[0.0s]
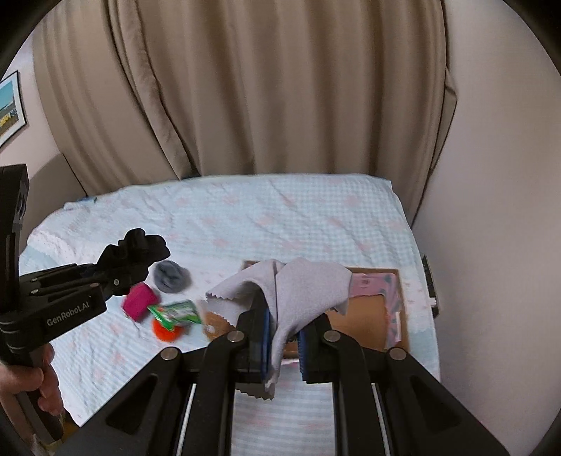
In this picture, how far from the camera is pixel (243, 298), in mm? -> 128
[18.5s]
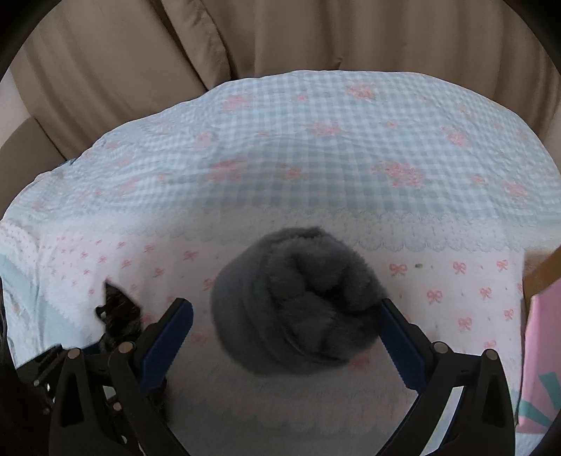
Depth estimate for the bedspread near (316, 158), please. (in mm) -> 214
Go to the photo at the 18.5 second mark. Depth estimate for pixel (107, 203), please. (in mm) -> 256
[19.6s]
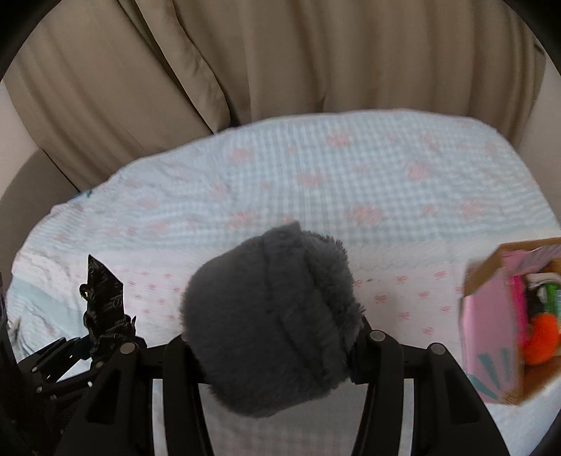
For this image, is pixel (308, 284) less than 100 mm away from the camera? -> yes
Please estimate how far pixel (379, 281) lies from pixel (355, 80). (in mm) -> 535
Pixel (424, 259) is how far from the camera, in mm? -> 245
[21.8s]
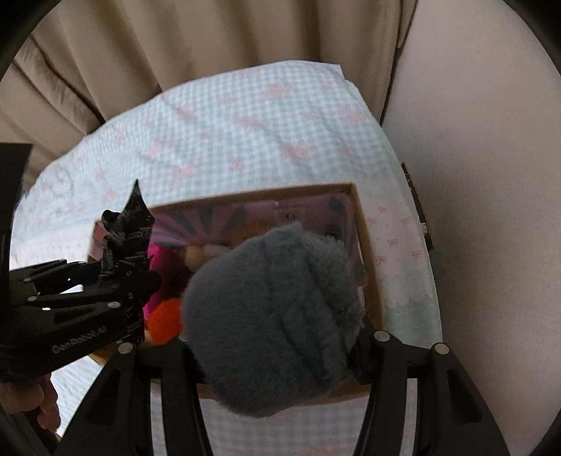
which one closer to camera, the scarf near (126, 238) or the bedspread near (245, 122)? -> scarf
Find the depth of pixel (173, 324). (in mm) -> 180
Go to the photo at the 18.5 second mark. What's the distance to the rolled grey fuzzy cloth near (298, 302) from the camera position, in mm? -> 87
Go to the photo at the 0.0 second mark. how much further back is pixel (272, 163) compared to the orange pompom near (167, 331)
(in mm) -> 445
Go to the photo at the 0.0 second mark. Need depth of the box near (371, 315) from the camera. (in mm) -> 406
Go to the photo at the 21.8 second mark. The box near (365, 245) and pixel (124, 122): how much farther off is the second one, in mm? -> 245
